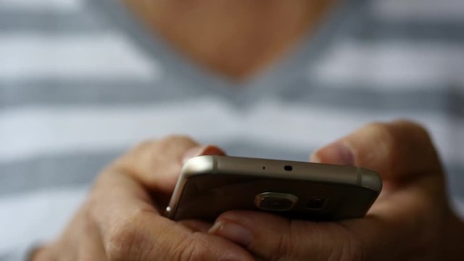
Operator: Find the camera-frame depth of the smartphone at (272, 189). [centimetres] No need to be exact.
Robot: ~35 cm.
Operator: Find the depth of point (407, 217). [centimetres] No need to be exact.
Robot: ~41 cm.
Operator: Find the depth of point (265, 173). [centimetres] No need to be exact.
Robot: ~34 cm.
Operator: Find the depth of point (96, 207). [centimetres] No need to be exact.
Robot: ~40 cm.
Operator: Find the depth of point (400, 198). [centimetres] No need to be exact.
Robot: ~42 cm.
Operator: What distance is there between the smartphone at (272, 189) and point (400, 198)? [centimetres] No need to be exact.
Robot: ~9 cm.
